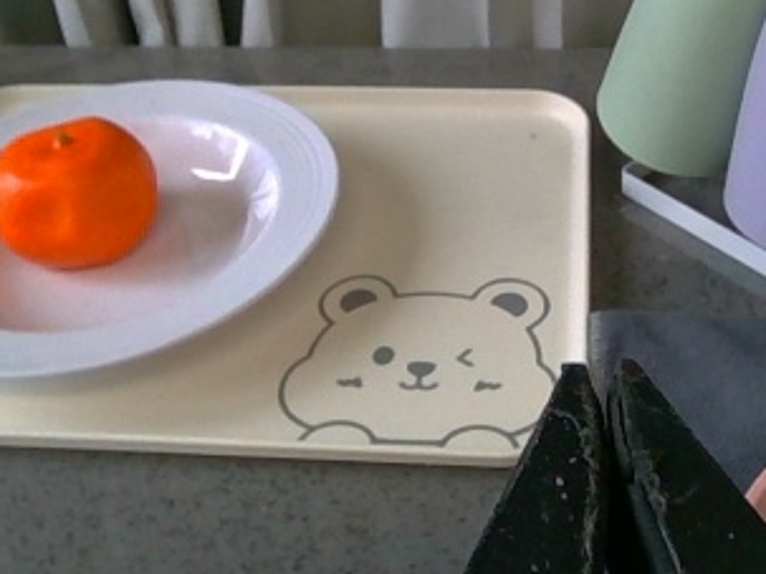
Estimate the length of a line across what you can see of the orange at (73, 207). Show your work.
Physical size: about 6.8 cm
Endpoints: (73, 120), (73, 266)
Apparent size = 266 - 120 = 146 px
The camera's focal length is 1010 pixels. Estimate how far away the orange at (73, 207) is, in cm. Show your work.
Distance from the camera = focal length * physical size / apparent size = 1010 * 6.8 / 146 = 47.0 cm
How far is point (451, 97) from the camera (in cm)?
60.6
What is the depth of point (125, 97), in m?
0.567
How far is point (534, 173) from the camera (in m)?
0.548
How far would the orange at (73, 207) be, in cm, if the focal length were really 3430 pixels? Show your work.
Distance from the camera = focal length * physical size / apparent size = 3430 * 6.8 / 146 = 159.8 cm
